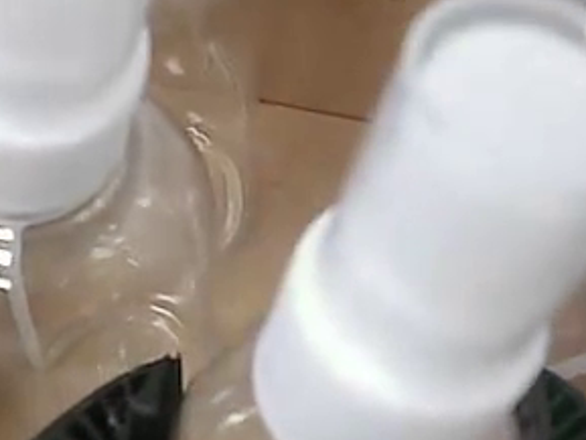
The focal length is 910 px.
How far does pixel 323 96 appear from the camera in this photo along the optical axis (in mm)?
251

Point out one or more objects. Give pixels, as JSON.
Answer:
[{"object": "spray-topped bottle", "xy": [438, 266]}]

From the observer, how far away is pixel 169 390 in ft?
0.415

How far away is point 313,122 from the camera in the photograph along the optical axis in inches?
10.01

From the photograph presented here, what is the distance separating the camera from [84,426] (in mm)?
117

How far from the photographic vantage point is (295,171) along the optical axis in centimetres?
24.7

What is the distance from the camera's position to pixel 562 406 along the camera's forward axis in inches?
4.25
